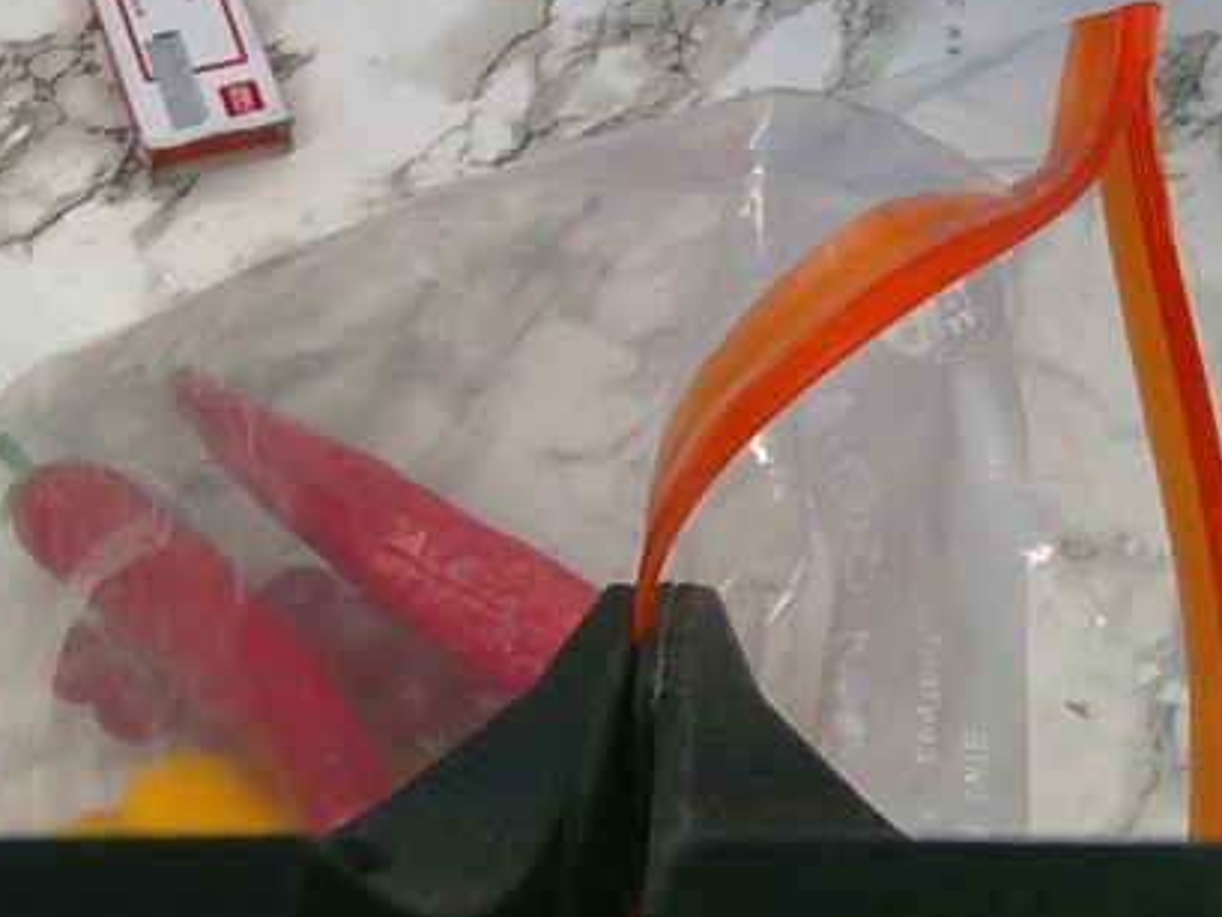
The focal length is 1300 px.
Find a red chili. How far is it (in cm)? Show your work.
Position in the image: (177, 607)
Endpoints: (166, 671), (250, 587)
Apparent size = √((250 - 166)² + (671 - 587)²) = 119 px
True size ≈ 2.6 cm
Depth = focal length × true size / apparent size = 1300 × 2.6 / 119 = 28.4 cm
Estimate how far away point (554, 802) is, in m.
0.086
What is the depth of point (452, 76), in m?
0.370
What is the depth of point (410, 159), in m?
0.360
